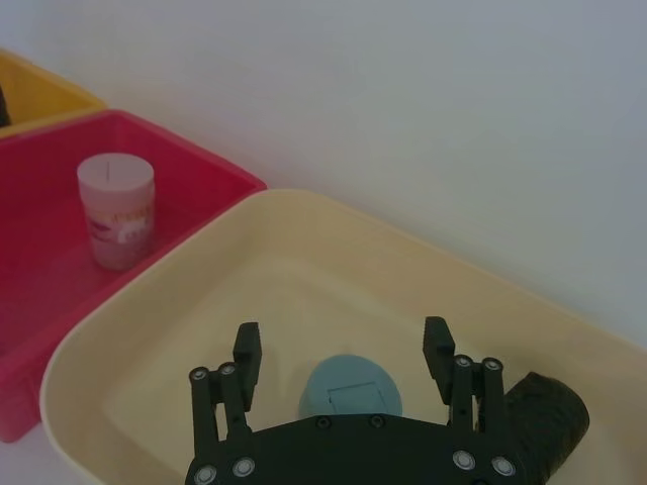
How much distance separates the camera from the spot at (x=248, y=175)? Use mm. ~332 mm
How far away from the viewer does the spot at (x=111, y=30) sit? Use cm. ~39.7 cm
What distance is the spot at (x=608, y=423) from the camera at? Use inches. ~11.2 in
